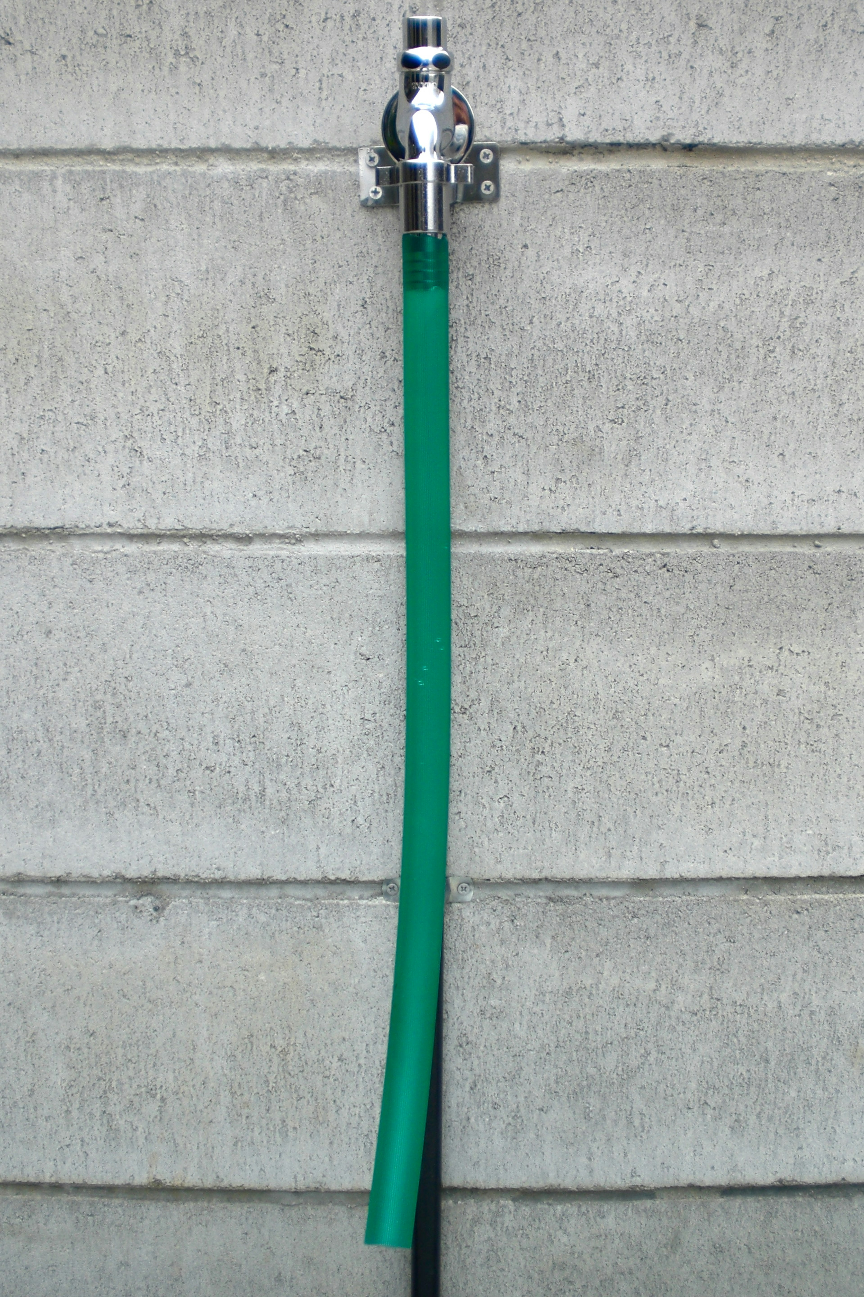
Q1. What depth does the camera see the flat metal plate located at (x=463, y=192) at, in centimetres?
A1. 54.6

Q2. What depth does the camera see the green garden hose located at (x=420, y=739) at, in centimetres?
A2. 49.9

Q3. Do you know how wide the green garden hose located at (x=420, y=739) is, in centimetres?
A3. 2.0

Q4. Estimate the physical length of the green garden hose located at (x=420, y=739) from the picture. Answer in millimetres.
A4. 516

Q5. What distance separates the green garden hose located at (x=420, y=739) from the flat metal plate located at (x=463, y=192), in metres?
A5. 0.305

